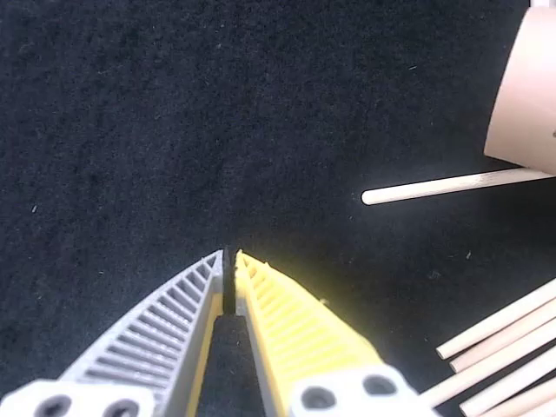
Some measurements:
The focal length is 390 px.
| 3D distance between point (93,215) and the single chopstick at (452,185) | 6 inches |
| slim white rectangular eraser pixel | not visible |
